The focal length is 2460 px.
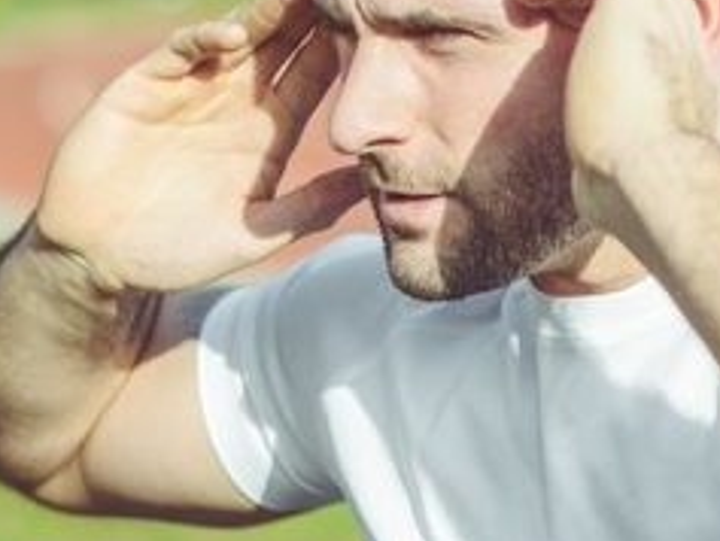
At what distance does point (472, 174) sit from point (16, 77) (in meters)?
20.2

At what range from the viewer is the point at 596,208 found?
207cm

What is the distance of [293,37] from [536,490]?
0.70 m

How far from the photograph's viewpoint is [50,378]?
9.23ft

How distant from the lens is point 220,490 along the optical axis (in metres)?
2.85

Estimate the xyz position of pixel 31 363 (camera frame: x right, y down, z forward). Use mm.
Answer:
(-374, 106, 2801)

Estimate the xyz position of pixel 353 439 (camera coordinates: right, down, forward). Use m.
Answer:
(-0.01, 0.18, 2.55)

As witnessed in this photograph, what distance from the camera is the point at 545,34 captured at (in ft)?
7.56

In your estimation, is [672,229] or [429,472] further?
[429,472]

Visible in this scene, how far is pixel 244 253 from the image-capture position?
9.00 feet

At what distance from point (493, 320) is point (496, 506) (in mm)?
224

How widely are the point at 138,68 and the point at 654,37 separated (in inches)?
30.3

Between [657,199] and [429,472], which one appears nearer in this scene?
[657,199]

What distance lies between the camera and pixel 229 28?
2.68 m

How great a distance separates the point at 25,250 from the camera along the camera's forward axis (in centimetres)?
278

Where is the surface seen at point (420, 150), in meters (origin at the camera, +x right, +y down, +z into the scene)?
(0.06, -0.11, 2.35)

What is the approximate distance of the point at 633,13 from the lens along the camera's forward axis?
2.12 m

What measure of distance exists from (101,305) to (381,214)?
1.65ft

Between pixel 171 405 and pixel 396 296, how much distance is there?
0.38m

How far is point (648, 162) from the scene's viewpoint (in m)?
2.03
